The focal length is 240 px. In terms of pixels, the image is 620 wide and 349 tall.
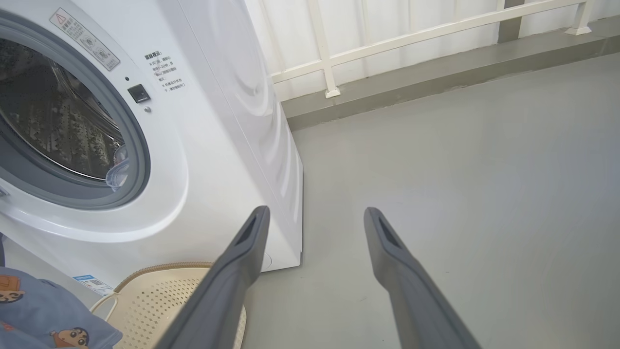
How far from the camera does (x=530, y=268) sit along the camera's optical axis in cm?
37.9

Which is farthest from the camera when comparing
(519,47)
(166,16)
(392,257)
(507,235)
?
(519,47)

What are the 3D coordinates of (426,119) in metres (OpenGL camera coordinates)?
(0.400, 0.189, -0.817)

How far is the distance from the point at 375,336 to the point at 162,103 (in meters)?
0.465

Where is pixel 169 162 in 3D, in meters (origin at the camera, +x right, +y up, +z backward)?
(-0.219, 0.018, -0.365)

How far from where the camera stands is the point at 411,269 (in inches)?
2.74

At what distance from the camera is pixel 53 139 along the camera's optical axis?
478 millimetres

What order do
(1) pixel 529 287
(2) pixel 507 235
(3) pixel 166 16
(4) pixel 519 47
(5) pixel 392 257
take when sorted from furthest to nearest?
(4) pixel 519 47 → (2) pixel 507 235 → (1) pixel 529 287 → (3) pixel 166 16 → (5) pixel 392 257

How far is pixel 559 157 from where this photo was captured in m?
0.526

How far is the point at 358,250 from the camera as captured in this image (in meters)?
0.510

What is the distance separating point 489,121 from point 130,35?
0.863 m

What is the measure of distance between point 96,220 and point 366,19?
0.994 m

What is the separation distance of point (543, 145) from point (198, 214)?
801 millimetres

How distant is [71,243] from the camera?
45.9 centimetres

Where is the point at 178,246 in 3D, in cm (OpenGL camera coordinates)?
(-26.0, -14.2, -46.4)

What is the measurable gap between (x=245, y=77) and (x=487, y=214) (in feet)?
1.794

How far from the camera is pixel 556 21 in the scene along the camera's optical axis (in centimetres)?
84.4

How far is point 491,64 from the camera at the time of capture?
0.836 meters

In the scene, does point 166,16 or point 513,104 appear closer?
point 166,16

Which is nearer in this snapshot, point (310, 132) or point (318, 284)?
point (318, 284)

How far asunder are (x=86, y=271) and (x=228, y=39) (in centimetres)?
61.0

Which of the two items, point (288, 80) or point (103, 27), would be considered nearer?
point (103, 27)

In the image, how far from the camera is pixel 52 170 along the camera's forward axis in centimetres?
42.8
